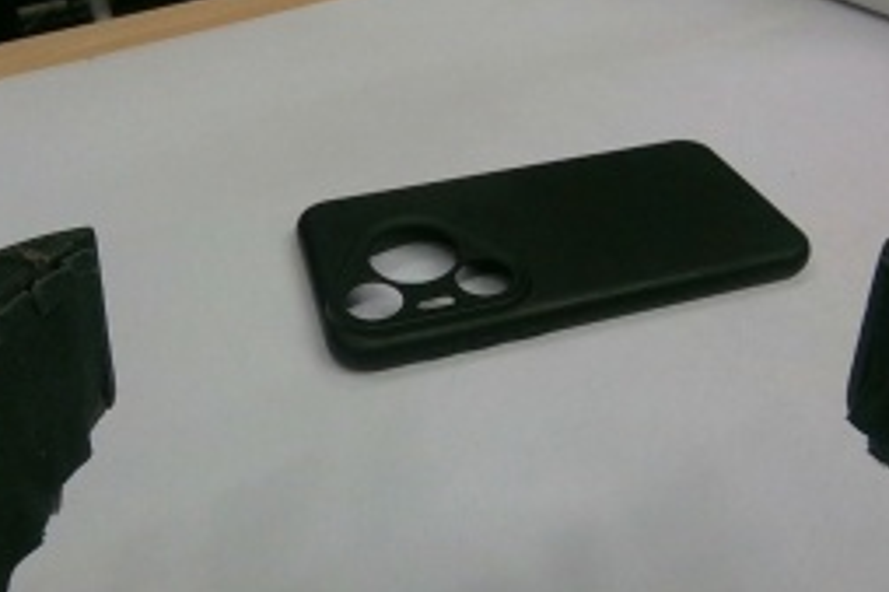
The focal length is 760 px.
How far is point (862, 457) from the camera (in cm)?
19.8
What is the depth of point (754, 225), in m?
0.26
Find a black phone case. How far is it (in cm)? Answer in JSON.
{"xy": [551, 246], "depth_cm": 25.1}
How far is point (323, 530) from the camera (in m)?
0.18
